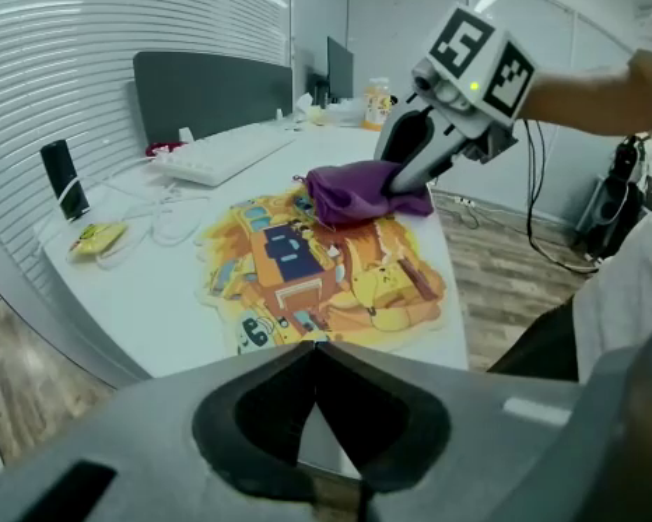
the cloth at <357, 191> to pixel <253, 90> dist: 75 centimetres
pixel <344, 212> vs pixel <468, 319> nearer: pixel <344, 212>
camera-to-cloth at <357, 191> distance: 21 centimetres
